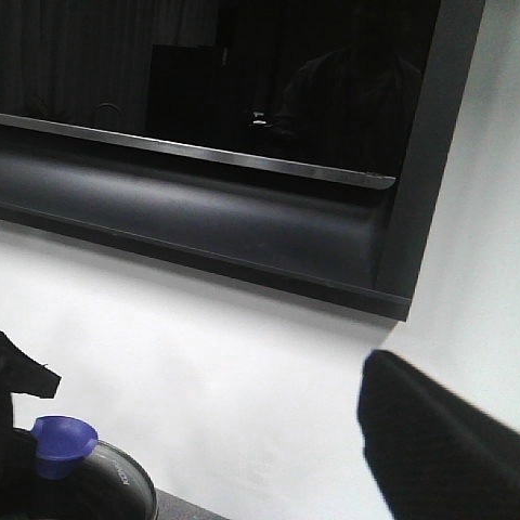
### State the up/down offset of the purple lid knob seen at (67, 439) from the gripper's pointing line in the end effector's frame. Tell me briefly.
Looks like 0.222 m down.

### How far does the hand have to reach forward to get level with the purple lid knob seen at (67, 439)? Tell me briefly.
Approximately 0.249 m.

### Operator check: the purple lid knob seen at (67, 439) left or right of TCP? Tell me briefly.
Left, I think.

